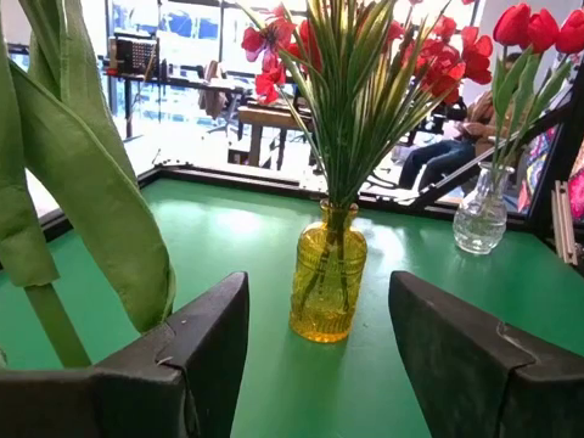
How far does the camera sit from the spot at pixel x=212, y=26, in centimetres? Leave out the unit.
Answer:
450.9
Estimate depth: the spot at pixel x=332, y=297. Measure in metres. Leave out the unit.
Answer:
0.353
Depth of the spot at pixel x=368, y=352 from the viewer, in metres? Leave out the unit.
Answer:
0.367
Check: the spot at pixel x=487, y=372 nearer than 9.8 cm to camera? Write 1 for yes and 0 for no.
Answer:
1
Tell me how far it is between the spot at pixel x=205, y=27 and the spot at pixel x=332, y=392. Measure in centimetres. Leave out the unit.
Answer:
489.7
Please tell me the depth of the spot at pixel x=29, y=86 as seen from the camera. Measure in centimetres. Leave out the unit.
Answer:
10.8
